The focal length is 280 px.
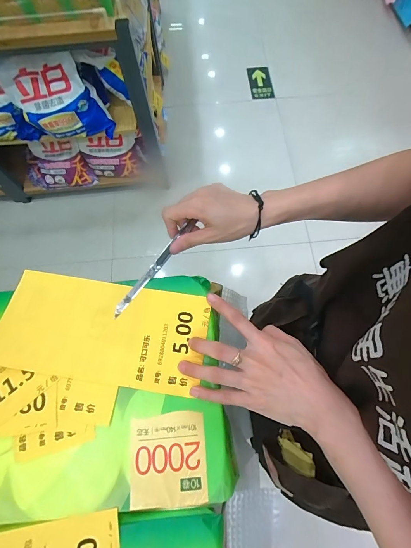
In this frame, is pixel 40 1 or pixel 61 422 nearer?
pixel 61 422

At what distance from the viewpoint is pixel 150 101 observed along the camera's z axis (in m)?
1.327

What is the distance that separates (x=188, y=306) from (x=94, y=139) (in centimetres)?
126.7

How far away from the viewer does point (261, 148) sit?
6.373ft

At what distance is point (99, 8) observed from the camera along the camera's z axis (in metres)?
0.772

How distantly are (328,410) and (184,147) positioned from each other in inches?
70.53

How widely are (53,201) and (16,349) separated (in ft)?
4.862

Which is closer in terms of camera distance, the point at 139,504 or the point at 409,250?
the point at 409,250

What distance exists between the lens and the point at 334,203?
0.319m

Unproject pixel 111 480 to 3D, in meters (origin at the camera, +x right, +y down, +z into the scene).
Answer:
(-0.088, 0.192, 0.278)

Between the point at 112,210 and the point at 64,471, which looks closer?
the point at 64,471

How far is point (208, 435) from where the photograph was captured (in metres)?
0.289

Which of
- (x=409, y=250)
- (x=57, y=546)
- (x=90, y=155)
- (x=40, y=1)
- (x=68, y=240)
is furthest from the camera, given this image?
(x=68, y=240)

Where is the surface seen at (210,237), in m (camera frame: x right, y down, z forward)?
(0.006, -0.043, 0.329)

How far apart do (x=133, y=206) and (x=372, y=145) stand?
1624 millimetres

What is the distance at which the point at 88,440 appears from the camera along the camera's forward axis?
288mm

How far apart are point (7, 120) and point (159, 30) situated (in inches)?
45.84

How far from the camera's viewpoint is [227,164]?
6.555 ft

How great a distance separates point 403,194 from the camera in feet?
1.003

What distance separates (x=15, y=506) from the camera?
0.896 ft

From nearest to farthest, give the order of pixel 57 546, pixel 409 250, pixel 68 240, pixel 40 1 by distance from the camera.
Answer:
pixel 409 250
pixel 57 546
pixel 40 1
pixel 68 240

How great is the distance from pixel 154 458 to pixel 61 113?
1.188 m

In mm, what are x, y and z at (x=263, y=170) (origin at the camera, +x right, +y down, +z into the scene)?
(418, -750, 2007)
